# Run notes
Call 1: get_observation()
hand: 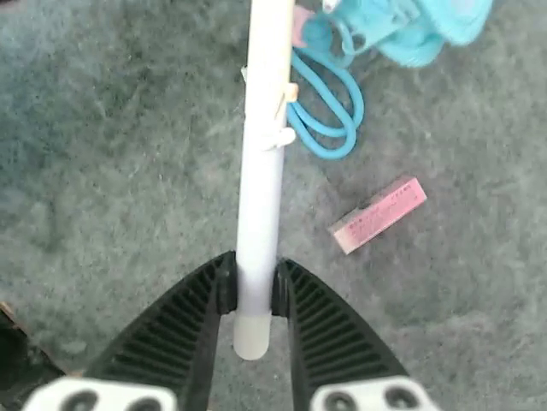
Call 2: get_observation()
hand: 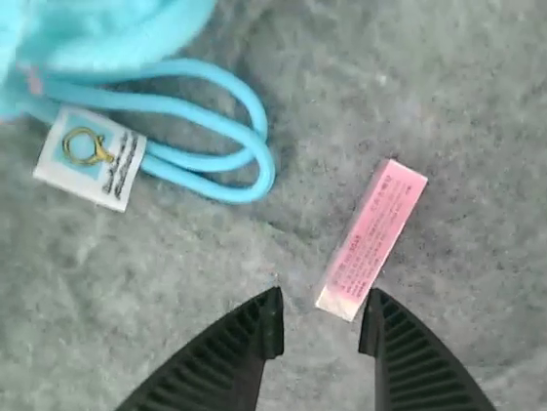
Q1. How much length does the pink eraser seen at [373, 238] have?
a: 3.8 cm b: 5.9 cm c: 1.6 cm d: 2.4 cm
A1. b

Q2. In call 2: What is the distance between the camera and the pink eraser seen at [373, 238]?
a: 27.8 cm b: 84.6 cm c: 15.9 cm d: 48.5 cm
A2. c

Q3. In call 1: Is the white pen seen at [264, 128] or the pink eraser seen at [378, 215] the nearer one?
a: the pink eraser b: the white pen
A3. b

